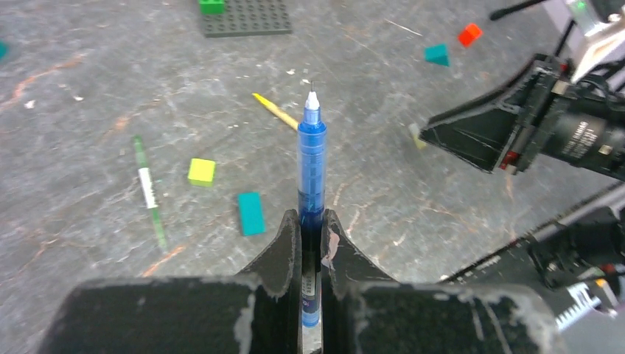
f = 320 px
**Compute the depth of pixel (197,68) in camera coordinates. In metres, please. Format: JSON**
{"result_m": 0.43}

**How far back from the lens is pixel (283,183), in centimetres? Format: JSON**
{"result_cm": 41}

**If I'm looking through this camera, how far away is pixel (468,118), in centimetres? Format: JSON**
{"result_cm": 29}

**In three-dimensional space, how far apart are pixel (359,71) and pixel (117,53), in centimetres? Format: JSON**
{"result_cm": 33}

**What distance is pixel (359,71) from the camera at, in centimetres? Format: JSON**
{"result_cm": 49}

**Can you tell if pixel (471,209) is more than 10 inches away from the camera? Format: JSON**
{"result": true}

